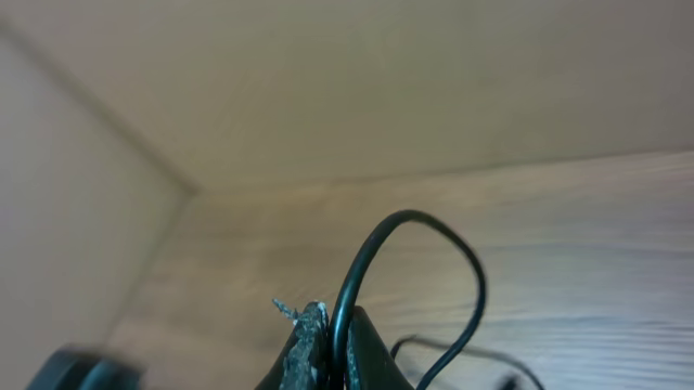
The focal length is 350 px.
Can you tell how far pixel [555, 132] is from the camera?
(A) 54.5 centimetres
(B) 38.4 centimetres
(A)
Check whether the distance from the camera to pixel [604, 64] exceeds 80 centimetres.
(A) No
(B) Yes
(A)
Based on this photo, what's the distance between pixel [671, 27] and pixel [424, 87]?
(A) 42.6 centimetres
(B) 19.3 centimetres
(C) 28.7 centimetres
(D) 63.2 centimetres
(C)
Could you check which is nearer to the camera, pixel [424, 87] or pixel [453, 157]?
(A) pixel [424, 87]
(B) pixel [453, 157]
(A)
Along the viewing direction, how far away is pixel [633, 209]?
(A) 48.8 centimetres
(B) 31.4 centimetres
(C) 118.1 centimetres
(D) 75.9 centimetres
(A)
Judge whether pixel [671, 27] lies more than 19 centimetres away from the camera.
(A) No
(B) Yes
(B)
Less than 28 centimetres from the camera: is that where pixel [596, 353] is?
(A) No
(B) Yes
(A)
